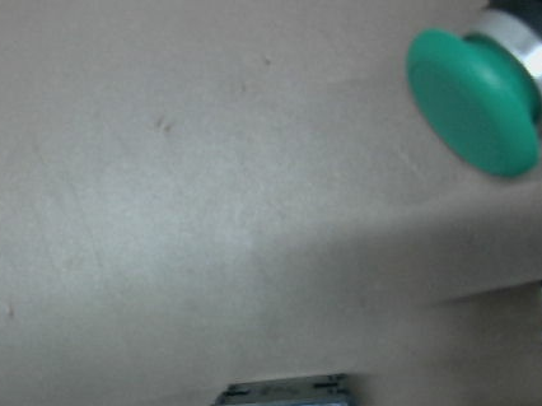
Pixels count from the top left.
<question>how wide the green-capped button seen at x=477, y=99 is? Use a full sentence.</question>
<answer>The physical width of the green-capped button seen at x=477, y=99 comes out to 1.4 in.</answer>
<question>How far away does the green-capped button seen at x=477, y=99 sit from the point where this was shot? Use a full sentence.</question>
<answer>The z-distance from the camera to the green-capped button seen at x=477, y=99 is 4.6 in.</answer>
